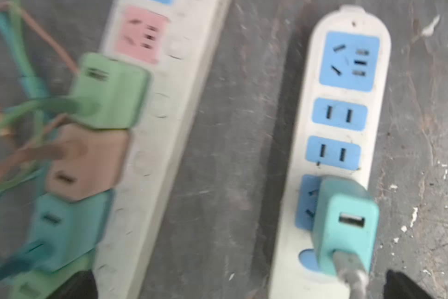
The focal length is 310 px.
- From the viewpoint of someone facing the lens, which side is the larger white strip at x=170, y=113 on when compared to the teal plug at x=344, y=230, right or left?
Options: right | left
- right
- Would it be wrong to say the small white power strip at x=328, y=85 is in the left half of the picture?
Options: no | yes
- yes
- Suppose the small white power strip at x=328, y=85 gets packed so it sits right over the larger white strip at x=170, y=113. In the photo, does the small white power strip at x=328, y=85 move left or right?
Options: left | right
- left
